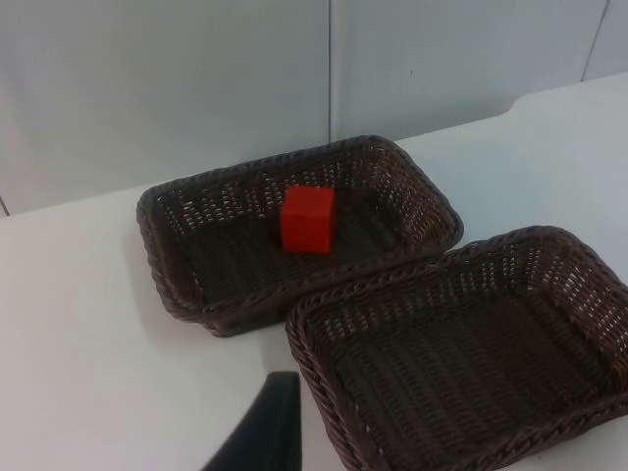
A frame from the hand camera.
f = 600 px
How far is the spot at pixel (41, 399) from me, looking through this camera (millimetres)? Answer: Roughly 518 millimetres from the viewpoint.
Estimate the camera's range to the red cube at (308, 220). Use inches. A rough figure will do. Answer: Somewhere near 23 inches.
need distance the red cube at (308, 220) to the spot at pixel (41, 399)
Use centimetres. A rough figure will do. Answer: That's roughly 28 centimetres.
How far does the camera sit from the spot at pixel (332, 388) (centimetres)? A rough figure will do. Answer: 45 centimetres or so.
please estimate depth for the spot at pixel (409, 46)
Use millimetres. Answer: Roughly 726 millimetres from the viewpoint.
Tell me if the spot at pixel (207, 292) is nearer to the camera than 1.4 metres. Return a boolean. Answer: true
